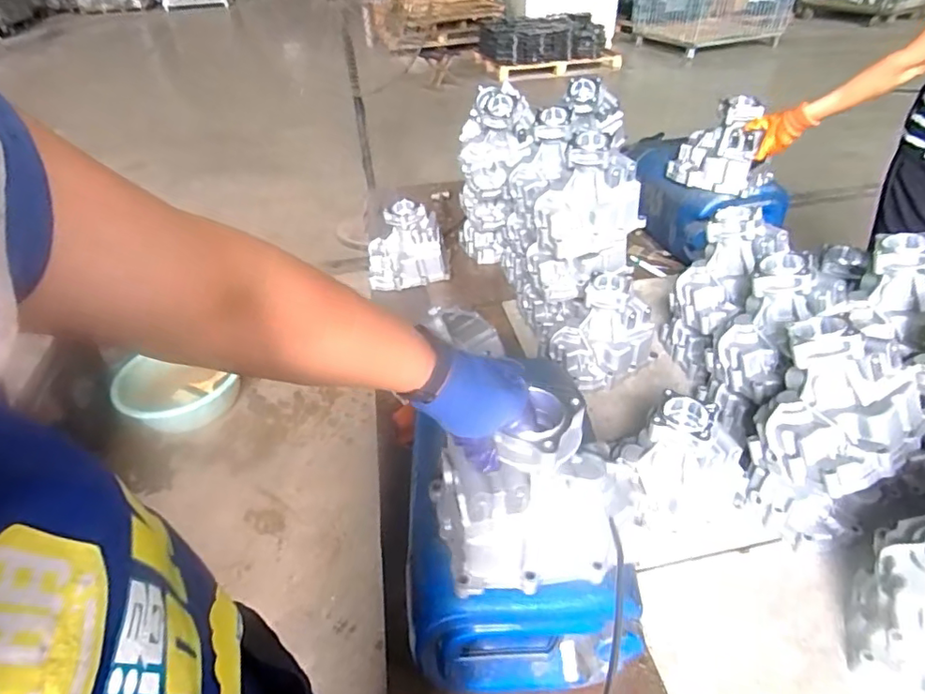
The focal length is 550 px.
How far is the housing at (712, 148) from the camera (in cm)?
142.7
